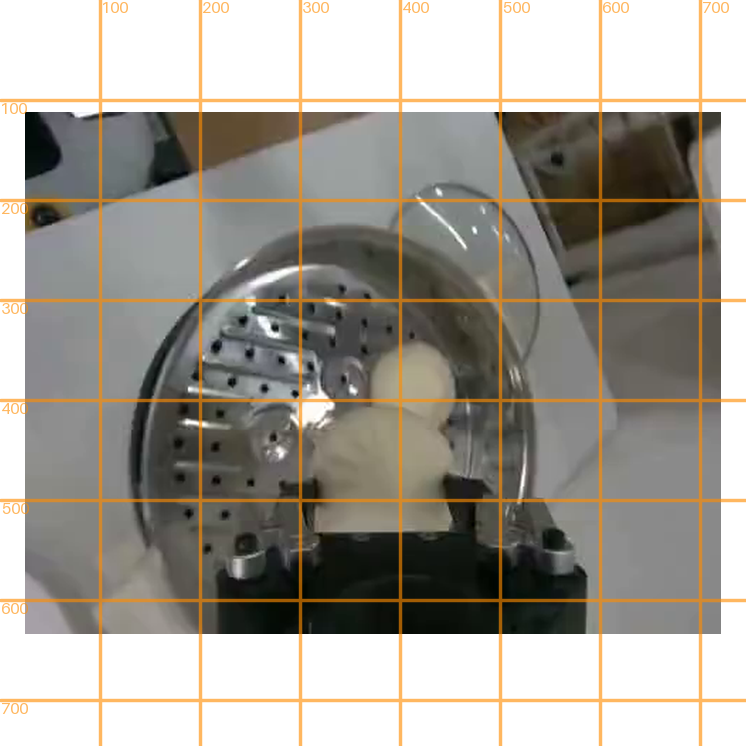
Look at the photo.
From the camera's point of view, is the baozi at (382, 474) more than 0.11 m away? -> yes
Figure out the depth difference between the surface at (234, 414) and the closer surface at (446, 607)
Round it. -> Just about 0.22 m.
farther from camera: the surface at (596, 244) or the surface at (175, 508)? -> The surface at (596, 244) sits farther back.
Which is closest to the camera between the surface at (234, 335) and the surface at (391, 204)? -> the surface at (234, 335)
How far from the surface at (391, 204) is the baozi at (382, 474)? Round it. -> approx 0.48 m
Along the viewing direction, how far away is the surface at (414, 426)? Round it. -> About 0.21 m from the camera.
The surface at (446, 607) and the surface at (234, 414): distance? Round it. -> That's roughly 0.25 m.
